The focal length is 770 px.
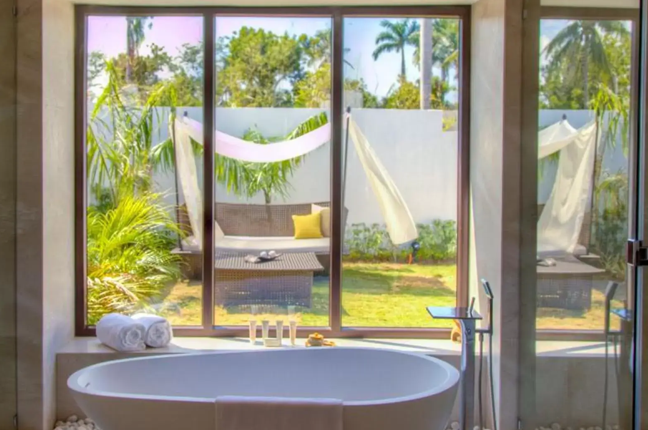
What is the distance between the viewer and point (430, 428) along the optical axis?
336 cm

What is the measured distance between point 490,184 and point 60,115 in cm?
236

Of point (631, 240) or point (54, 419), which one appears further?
point (54, 419)

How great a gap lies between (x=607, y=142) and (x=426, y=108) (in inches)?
61.3

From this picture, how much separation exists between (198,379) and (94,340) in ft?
2.60

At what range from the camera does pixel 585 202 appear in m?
3.28

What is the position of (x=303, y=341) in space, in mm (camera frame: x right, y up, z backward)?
(-128, -729, -4548)

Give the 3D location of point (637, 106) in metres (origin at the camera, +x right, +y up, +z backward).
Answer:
(1.11, 0.39, -2.83)

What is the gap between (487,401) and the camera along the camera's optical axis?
4.16 m

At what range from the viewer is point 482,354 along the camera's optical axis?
3.75 meters

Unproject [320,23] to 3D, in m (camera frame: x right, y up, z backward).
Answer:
(-0.02, 1.12, -4.46)

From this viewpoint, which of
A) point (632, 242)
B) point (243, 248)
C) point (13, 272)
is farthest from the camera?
point (243, 248)

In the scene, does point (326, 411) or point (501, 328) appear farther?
point (501, 328)

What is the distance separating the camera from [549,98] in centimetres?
360

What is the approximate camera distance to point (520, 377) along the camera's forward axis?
4.02m

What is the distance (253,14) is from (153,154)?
1.00 m

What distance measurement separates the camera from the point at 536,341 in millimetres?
3812

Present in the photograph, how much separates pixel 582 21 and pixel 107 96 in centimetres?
261

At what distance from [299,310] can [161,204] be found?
1027mm

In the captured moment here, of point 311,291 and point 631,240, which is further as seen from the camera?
point 311,291

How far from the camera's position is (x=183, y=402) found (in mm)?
3224

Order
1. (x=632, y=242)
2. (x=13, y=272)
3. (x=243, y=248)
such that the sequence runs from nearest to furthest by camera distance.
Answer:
(x=632, y=242) < (x=13, y=272) < (x=243, y=248)

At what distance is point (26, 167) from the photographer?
382 centimetres
